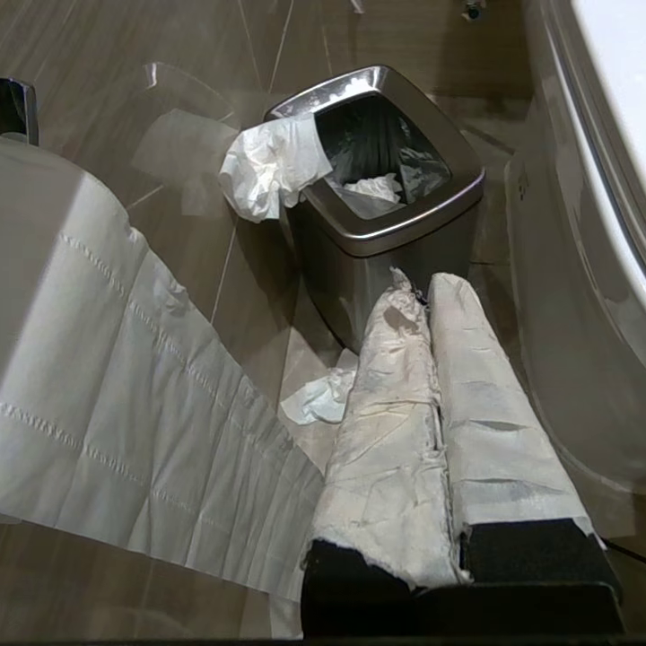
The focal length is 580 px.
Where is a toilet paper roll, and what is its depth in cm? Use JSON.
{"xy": [22, 388], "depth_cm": 15.0}
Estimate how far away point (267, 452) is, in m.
0.356
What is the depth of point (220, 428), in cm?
28.5
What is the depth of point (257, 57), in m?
0.620
